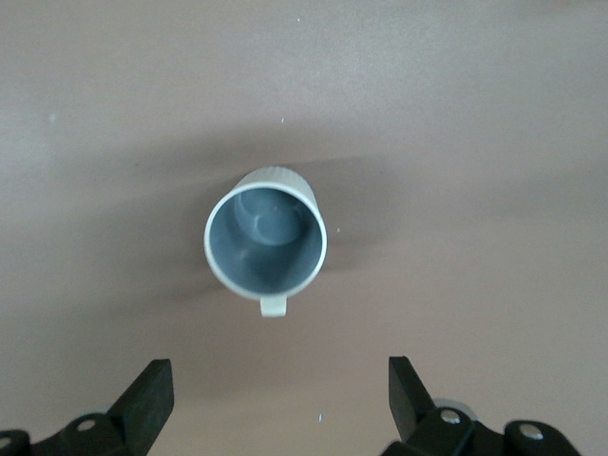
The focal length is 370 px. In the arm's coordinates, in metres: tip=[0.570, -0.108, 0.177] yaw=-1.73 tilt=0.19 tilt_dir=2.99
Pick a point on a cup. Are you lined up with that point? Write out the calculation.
Cup: at (264, 230)
Where the gripper would land: (292, 232)
Offset right in the image ≈ -0.027 m
Offset up in the image ≈ 0.002 m
Image right, in the arm's axes = (cos(yaw), sin(yaw)) = (cos(-1.73), sin(-1.73)) = (-0.159, -0.987)
Image up, in the arm's axes = (-sin(yaw), cos(yaw)) = (0.987, -0.159)
Move = offset right × image right + offset up × image up = -0.027 × (-0.159, -0.987) + 0.002 × (0.987, -0.159) = (0.006, 0.026) m
Target = tip + move = (0.570, -0.108) + (0.006, 0.026) = (0.576, -0.082) m
Length of the move = √(0.006² + 0.026²) = 0.027 m
Lined up (within 0.02 m)? 0.027 ≥ 0.02, so no
